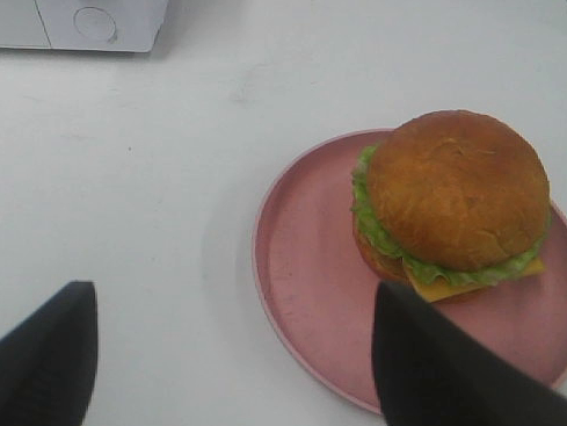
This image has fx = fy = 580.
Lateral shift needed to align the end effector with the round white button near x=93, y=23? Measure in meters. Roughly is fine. About 0.11 meters left.
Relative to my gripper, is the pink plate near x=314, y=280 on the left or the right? Should be right.
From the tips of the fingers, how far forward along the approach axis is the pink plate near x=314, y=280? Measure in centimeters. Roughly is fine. The pink plate near x=314, y=280: 22 centimeters.
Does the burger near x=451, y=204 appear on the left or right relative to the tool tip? I'd say right.
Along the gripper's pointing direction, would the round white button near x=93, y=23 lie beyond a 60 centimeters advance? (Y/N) N
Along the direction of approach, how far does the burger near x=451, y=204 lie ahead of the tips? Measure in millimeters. 173 millimeters.
